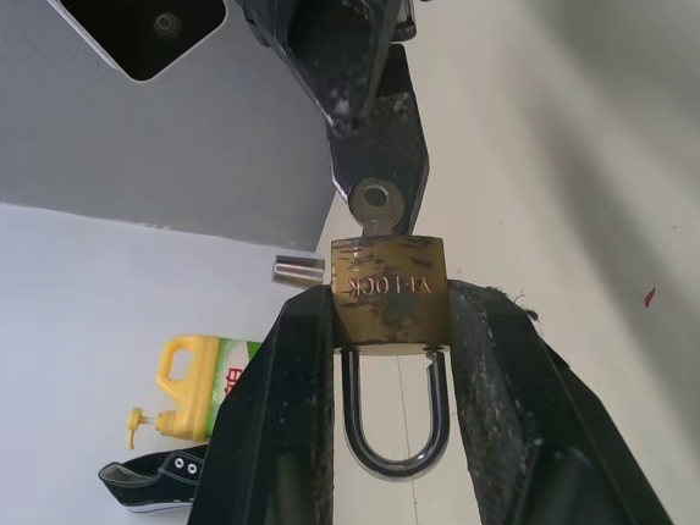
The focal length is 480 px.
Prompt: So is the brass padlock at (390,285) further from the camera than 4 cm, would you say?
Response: Yep

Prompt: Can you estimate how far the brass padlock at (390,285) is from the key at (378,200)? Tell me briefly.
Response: I'd say 2.6 cm.

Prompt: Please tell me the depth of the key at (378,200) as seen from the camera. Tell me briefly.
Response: 11.4 cm from the camera.

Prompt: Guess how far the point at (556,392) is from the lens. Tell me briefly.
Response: 6.5 cm or so.

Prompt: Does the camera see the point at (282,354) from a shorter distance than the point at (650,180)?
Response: Yep

